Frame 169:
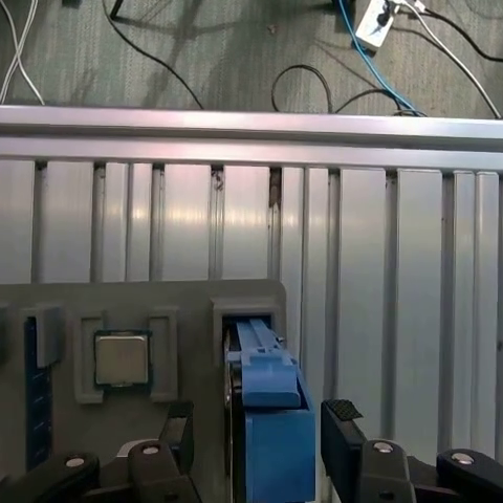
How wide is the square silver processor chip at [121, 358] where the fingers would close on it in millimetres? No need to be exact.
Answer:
~33 mm
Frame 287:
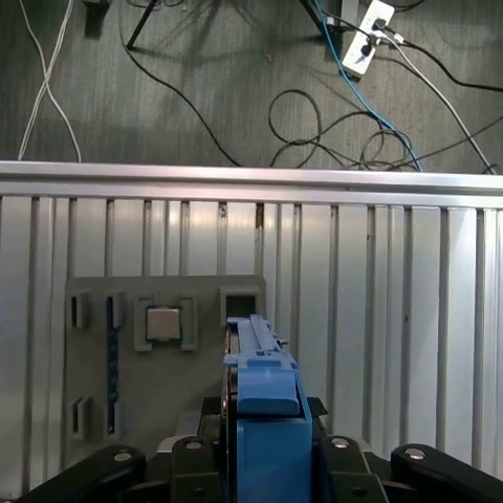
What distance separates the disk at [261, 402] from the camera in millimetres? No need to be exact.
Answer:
~121 mm
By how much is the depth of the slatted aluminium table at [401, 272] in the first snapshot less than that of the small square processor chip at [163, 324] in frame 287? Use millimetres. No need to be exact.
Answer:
135 mm
